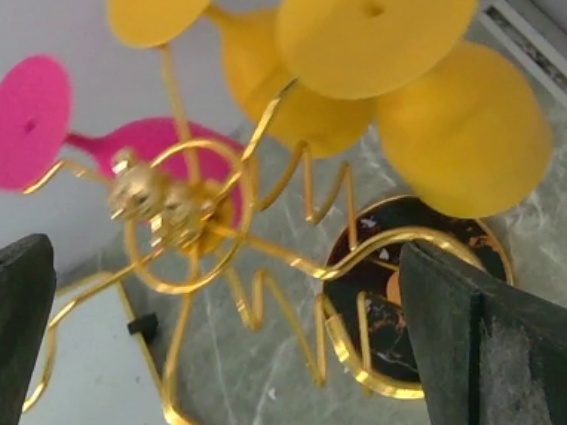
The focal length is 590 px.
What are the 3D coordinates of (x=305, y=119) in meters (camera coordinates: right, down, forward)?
(0.012, -0.055, 0.346)

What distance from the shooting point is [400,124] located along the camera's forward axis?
0.271 metres

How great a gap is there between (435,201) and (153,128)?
0.176 m

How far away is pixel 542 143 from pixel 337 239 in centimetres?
23.2

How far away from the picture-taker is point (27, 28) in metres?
0.415

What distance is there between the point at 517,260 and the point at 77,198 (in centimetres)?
42.3

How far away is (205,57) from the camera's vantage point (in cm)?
52.0

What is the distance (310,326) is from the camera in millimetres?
531

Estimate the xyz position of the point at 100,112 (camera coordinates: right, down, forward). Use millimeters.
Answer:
(-167, -91, 518)

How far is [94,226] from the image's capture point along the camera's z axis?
0.655 m

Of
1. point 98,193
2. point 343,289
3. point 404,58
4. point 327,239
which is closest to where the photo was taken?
point 404,58

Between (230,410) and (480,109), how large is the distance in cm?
39.5

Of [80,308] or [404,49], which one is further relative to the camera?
[80,308]

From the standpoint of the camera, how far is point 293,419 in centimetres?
52.0

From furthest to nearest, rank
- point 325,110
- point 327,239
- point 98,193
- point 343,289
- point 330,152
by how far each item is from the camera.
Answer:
point 98,193, point 327,239, point 343,289, point 330,152, point 325,110

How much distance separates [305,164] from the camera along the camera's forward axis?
0.361 m

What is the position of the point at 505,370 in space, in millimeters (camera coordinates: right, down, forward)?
(34, 24, 93)

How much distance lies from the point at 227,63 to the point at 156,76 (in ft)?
0.677

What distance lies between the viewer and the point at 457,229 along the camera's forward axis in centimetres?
46.0

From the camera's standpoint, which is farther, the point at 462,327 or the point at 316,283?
the point at 316,283

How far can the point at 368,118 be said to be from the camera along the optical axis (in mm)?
380

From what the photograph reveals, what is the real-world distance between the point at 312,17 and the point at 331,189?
0.332 metres

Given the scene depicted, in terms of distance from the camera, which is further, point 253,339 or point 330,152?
point 253,339
